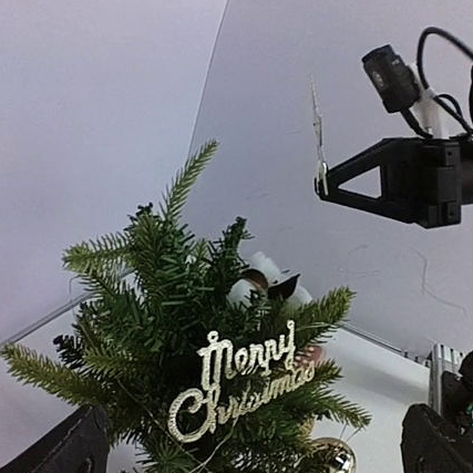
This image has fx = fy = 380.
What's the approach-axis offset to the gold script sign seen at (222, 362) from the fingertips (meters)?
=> 0.096 meters.
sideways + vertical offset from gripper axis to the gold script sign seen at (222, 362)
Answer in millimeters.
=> Shift 21 millimeters left and 68 millimeters down.
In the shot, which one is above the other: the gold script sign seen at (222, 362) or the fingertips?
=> In the shot, the gold script sign seen at (222, 362) is above the fingertips.
